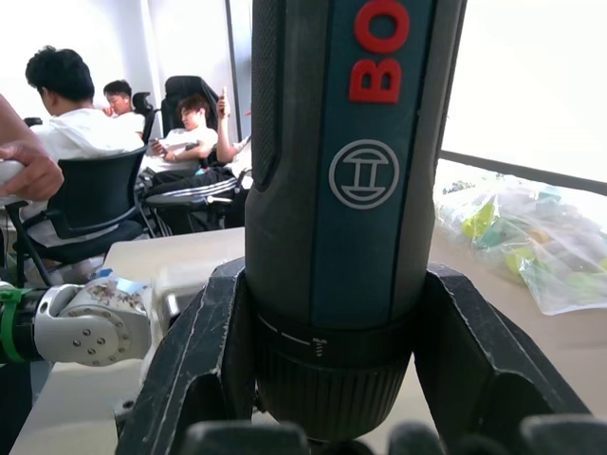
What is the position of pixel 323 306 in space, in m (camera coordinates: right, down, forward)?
(0.003, 0.015, 0.068)

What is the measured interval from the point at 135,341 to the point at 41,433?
0.097m

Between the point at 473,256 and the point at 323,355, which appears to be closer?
the point at 323,355

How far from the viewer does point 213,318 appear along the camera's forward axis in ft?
0.216

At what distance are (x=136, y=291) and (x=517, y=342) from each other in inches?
11.83

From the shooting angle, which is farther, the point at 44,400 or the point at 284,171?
the point at 44,400

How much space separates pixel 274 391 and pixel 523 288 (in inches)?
18.32

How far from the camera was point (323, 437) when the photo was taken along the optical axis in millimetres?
83

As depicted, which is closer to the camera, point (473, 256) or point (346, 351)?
point (346, 351)

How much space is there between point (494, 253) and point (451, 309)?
503mm

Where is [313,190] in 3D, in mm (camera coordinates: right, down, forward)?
(1, -6, 62)

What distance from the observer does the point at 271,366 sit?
79 millimetres

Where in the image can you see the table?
(204, 248)

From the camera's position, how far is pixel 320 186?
2.42 inches

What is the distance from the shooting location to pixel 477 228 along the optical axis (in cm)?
53.6

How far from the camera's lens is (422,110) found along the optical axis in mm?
59

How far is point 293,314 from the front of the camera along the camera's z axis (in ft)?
0.230

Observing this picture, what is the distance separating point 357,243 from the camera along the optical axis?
64mm
